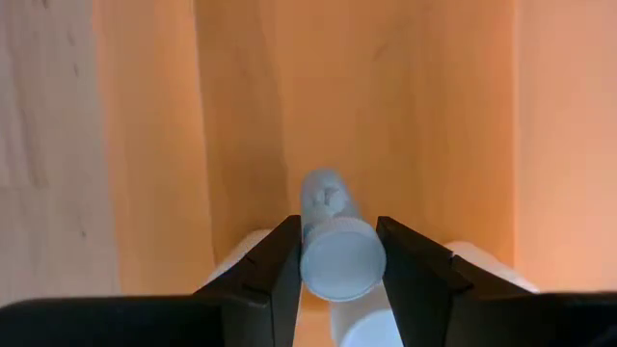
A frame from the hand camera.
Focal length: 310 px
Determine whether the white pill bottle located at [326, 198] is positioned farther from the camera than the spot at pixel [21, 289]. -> nope
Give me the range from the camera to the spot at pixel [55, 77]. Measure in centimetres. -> 17.0 centimetres
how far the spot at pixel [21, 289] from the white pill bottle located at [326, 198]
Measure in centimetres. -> 18.9 centimetres
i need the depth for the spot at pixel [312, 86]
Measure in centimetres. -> 16.4 centimetres
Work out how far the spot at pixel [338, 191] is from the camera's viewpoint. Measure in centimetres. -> 13.6 centimetres
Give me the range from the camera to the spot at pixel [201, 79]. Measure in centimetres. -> 16.6 centimetres
